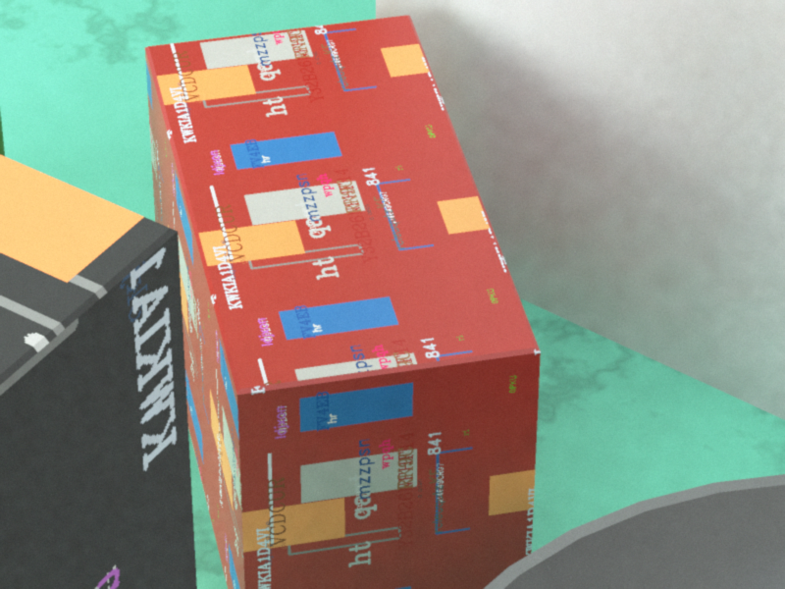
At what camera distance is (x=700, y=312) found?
2.349 ft

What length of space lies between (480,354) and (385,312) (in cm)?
2.3

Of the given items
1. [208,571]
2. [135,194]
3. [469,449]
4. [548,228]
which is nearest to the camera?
[469,449]

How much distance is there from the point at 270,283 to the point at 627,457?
0.12 m

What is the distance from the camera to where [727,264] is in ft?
2.30

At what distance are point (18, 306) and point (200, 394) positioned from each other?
23.3 centimetres

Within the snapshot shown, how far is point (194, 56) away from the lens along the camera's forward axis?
69.0cm

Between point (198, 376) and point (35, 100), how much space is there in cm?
16.7

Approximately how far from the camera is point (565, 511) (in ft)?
2.28

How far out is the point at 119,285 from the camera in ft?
1.47

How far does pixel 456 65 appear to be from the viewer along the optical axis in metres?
0.72

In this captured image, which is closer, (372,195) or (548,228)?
(372,195)

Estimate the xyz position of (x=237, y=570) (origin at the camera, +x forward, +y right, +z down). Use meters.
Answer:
(0.647, -0.033, 0.059)

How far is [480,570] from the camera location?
0.65 metres

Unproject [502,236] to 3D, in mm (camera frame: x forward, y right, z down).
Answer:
(744, 27, -14)

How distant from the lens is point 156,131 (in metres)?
0.69

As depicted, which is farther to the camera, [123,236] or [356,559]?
[356,559]

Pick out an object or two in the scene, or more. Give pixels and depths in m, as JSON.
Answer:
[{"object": "box", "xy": [341, 314], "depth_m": 0.621}]
